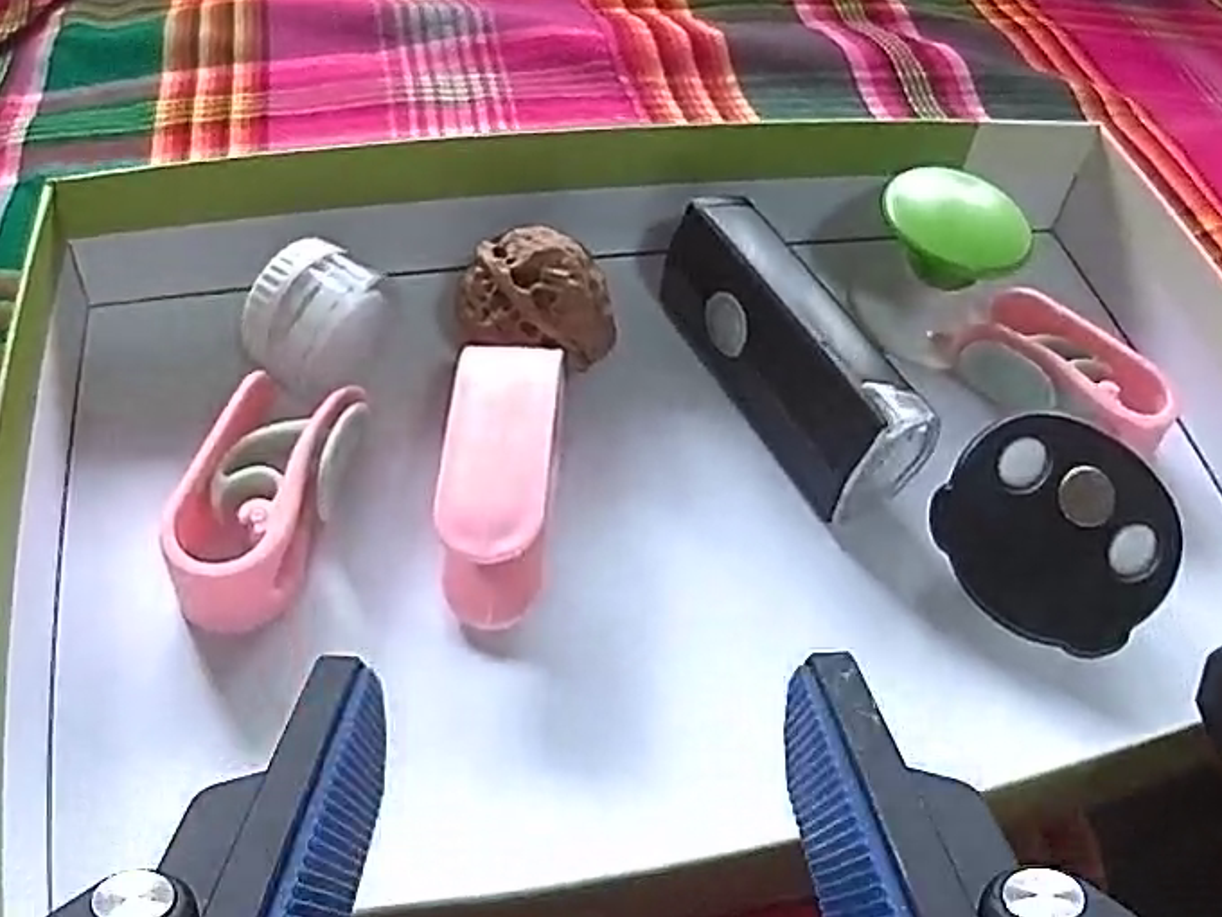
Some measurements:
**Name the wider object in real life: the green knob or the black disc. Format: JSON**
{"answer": "black disc"}

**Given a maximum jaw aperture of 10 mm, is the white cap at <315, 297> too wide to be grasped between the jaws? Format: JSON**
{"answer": true}

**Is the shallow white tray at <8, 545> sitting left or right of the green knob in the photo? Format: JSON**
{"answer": "left"}

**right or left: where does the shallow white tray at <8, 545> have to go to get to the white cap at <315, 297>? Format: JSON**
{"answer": "right"}

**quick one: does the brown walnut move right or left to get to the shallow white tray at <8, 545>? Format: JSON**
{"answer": "left"}

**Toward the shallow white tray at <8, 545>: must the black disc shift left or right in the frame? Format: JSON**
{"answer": "left"}

